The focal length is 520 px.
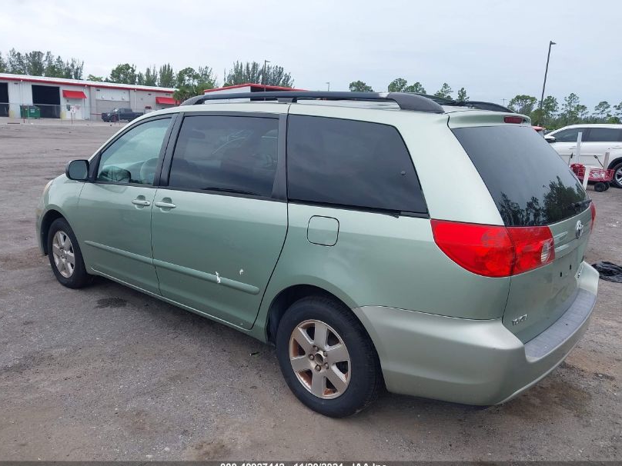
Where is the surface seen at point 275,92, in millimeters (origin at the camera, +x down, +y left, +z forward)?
(-948, 242, 3515)

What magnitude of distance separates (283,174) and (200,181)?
2.54ft

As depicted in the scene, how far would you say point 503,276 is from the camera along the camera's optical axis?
2447mm

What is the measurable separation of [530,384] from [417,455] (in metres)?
0.70

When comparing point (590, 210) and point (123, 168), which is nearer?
point (590, 210)

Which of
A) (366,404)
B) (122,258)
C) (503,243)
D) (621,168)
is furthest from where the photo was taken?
(621,168)

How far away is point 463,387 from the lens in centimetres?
254

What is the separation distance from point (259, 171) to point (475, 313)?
62.7 inches

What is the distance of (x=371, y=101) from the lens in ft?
10.3

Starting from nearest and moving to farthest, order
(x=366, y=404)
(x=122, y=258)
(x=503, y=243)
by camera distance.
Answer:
(x=503, y=243), (x=366, y=404), (x=122, y=258)

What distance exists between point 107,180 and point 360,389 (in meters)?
2.87

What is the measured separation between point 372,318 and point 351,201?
2.07ft

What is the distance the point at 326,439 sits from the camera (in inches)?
113

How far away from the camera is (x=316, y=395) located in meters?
3.07

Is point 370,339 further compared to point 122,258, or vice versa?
point 122,258

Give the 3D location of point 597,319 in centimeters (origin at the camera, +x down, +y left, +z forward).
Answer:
(78, -258, 472)

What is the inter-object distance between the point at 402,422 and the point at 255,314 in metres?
1.10

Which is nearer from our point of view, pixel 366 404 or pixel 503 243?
pixel 503 243

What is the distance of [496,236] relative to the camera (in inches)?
96.1

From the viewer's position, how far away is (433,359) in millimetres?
2558

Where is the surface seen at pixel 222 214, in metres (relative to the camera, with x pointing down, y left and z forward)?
(-0.12, 0.58, 3.39)

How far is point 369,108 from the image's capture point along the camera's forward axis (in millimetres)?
2966

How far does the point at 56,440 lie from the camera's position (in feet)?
9.17
